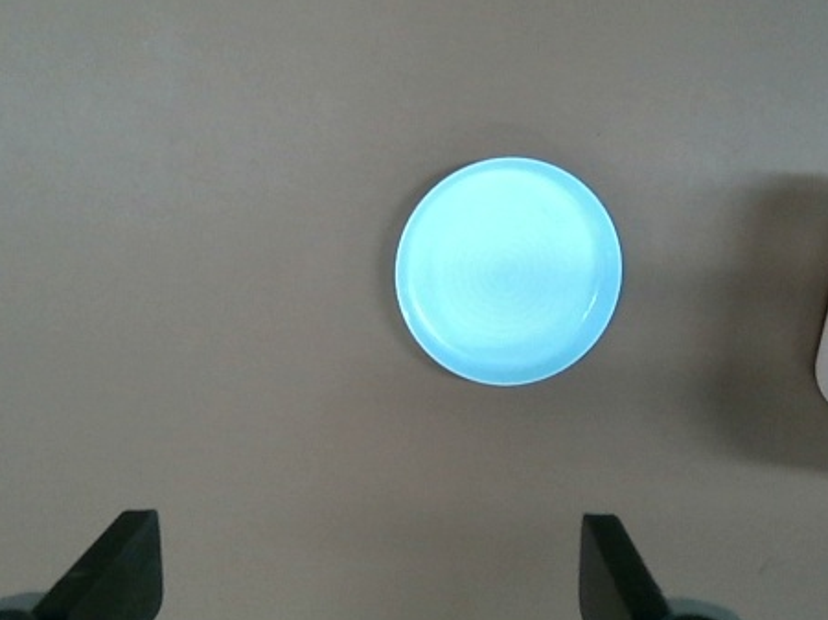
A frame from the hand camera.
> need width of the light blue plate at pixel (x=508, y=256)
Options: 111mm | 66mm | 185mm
185mm
